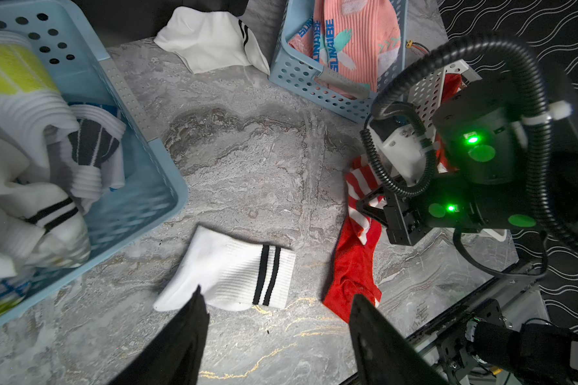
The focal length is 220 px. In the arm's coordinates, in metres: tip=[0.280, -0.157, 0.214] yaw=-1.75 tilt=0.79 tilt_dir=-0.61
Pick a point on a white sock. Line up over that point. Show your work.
White sock: pixel (231, 267)
Spot straight below the gripper: (219, 264)
Error right in the image ≈ 0.015 m
Error up in the image ≈ -0.003 m
Image right, in the arm's axes = (cos(yaw), sin(yaw)) = (cos(-1.75), sin(-1.75)) = (-0.178, -0.984)
Image up, in the arm's axes = (-sin(yaw), cos(yaw)) = (0.984, -0.178)
Move = error right × image right + error up × image up = 0.015 × (-0.178, -0.984) + (-0.003) × (0.984, -0.178) = (-0.006, -0.014) m
Goal = tip + move = (0.280, -0.157) + (-0.006, -0.014) = (0.274, -0.171) m
Distance to move = √((-0.006)² + (-0.014)²) = 0.015 m
Already lined up (within 0.02 m)? 0.015 < 0.02, so yes
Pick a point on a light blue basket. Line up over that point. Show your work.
Light blue basket: pixel (131, 210)
Spot straight below the gripper: (219, 264)
Error right in the image ≈ -0.101 m
Error up in the image ≈ 0.059 m
Image right, in the arm's axes = (cos(yaw), sin(yaw)) = (cos(-1.75), sin(-1.75)) = (-0.178, -0.984)
Image up, in the arm's axes = (-sin(yaw), cos(yaw)) = (0.984, -0.178)
Move = error right × image right + error up × image up = -0.101 × (-0.178, -0.984) + 0.059 × (0.984, -0.178) = (0.076, 0.089) m
Goal = tip + move = (0.280, -0.157) + (0.076, 0.089) = (0.356, -0.068) m
Distance to move = √(0.076² + 0.089²) = 0.117 m
Already lined up (within 0.02 m)? 0.117 ≥ 0.02, so no
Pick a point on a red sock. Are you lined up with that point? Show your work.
Red sock: pixel (361, 230)
Spot straight below the gripper: (219, 264)
Error right in the image ≈ 0.211 m
Error up in the image ≈ 0.040 m
Image right, in the arm's axes = (cos(yaw), sin(yaw)) = (cos(-1.75), sin(-1.75)) = (-0.178, -0.984)
Image up, in the arm's axes = (-sin(yaw), cos(yaw)) = (0.984, -0.178)
Move = error right × image right + error up × image up = 0.211 × (-0.178, -0.984) + 0.040 × (0.984, -0.178) = (0.002, -0.215) m
Goal = tip + move = (0.280, -0.157) + (0.002, -0.215) = (0.282, -0.372) m
Distance to move = √(0.002² + (-0.215)²) = 0.215 m
Lined up (within 0.02 m)? 0.215 ≥ 0.02, so no
